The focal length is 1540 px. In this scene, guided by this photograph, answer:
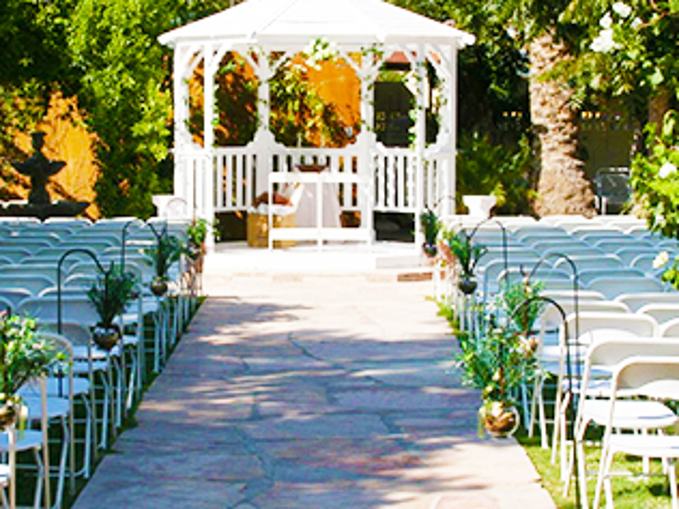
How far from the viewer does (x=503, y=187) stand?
990 inches

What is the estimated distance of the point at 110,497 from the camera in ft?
23.8

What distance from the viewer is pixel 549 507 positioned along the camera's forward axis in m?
7.24

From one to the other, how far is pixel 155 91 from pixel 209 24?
310 cm

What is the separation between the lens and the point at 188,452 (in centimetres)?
837

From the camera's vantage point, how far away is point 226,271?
18.7m

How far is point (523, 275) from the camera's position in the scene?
30.4 feet

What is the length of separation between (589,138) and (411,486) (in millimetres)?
23394

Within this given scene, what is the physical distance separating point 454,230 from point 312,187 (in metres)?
6.64

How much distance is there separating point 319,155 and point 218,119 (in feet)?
6.98

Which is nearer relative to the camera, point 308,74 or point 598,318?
point 598,318

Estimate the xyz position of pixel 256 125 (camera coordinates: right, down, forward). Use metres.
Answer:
(-1.29, -2.00, 23.84)

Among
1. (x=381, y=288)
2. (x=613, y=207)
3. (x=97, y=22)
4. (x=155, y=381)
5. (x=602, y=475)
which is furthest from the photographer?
(x=613, y=207)

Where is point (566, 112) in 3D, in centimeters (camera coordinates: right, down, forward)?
(345, -216, 2359)

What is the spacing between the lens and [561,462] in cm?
802

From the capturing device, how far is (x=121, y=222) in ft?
58.7

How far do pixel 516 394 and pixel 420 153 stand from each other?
10681 mm

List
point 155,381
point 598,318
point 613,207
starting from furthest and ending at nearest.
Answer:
1. point 613,207
2. point 155,381
3. point 598,318

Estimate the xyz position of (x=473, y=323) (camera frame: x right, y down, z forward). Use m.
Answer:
(1.02, 0.53, 11.79)

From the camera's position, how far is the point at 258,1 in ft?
68.4

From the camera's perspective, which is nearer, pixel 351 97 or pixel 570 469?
pixel 570 469

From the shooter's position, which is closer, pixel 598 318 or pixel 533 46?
pixel 598 318

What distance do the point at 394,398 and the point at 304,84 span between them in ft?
45.6
